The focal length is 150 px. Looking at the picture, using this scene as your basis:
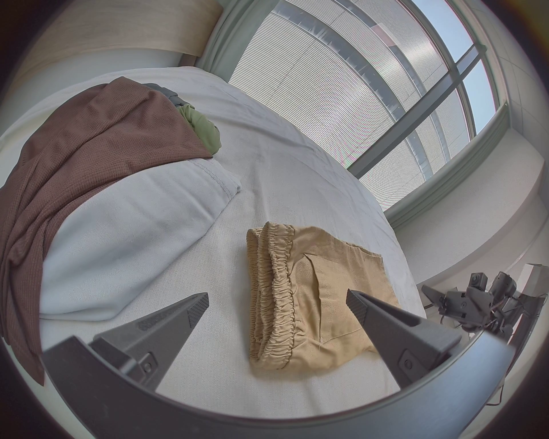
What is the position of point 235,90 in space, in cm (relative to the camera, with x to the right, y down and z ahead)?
(-23.5, -78.2, 70.1)

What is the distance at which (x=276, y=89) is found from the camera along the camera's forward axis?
0.86 metres

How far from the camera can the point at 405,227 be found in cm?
156.0

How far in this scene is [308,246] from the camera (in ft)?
0.72

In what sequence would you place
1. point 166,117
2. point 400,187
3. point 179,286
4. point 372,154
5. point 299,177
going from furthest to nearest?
point 400,187, point 372,154, point 299,177, point 166,117, point 179,286

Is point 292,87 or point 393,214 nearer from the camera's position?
point 292,87

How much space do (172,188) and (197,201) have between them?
3.2cm

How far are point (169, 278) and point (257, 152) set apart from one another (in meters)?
0.34

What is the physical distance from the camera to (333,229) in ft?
1.20

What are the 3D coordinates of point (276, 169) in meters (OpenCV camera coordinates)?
(0.005, -0.127, 0.364)

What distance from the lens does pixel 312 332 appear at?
5.50 inches

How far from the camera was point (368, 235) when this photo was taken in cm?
51.8

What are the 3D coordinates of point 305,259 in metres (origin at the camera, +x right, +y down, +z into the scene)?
(0.041, 0.053, 0.195)

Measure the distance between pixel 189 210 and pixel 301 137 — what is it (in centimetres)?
85.1

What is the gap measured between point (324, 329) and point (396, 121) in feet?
5.40

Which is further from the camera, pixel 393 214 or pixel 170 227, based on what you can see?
pixel 393 214

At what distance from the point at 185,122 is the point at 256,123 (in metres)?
0.37

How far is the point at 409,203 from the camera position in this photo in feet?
4.37

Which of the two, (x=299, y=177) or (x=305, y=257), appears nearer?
(x=305, y=257)

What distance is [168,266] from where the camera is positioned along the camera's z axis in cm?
12.7

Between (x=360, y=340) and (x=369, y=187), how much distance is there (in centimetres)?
158.9

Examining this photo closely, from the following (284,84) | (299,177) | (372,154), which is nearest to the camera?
(299,177)

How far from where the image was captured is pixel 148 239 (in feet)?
0.36
